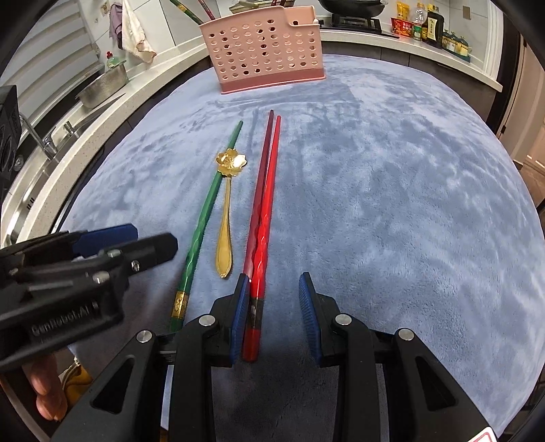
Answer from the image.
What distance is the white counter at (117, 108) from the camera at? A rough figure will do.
The white counter at (117, 108) lies at roughly 328 mm from the camera.
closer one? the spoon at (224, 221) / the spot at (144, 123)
Of the spoon at (224, 221) and the spot at (144, 123), the camera is closer to the spoon at (224, 221).
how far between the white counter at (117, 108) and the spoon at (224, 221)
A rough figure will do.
The direct distance between the white counter at (117, 108) and the spoon at (224, 221) works out to 456 mm.
